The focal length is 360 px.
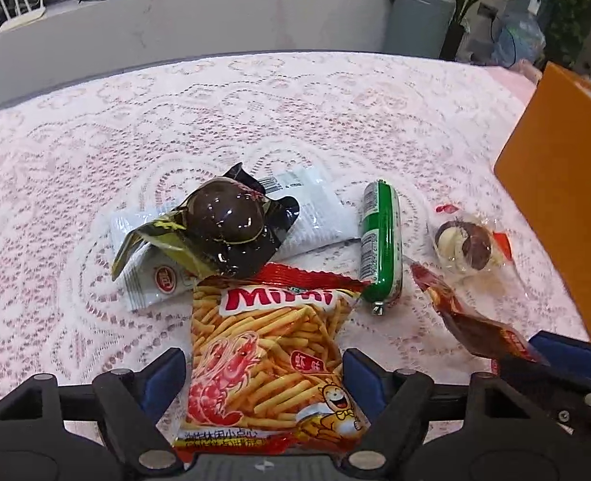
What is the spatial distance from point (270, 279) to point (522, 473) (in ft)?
0.433

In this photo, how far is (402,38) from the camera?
120.5cm

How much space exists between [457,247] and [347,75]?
252 mm

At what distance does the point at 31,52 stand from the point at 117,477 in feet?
4.637

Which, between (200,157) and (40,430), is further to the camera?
(200,157)

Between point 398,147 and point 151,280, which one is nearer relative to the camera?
point 151,280

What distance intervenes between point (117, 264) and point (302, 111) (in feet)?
0.702

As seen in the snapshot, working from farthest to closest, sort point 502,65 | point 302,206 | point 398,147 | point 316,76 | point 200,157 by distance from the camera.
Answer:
point 502,65 > point 316,76 > point 398,147 > point 200,157 > point 302,206

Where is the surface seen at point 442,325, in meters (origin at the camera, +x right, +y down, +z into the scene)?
(0.087, 0.048, 0.193)

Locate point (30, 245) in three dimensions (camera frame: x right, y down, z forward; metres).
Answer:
(-0.173, 0.000, 0.188)

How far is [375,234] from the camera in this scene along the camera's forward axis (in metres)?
0.202

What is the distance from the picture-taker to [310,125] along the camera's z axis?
29.2 centimetres

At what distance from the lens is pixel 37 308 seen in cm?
16.4

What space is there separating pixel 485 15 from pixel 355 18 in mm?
1011

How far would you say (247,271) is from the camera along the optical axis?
0.162 meters

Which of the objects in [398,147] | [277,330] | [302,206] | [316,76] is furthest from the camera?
[316,76]

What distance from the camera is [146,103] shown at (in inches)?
11.56

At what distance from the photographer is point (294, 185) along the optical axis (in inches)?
9.32

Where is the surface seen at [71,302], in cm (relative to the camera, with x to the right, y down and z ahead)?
(-12.5, 3.3, 17.0)

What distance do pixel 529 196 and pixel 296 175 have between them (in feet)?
0.616

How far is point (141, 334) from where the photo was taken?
16.6 centimetres

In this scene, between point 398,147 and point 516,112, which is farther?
point 516,112

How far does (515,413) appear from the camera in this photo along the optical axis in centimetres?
6.7
